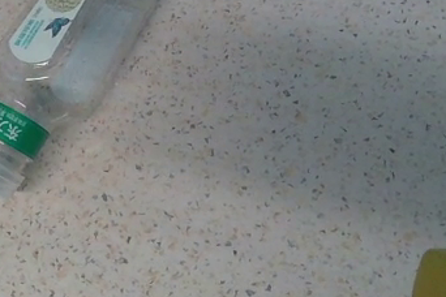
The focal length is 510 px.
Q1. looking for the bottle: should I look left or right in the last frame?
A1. Left

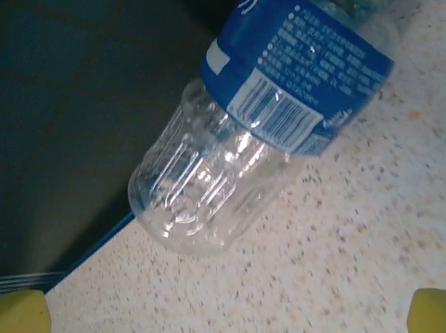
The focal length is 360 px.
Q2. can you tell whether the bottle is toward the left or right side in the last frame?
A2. Right

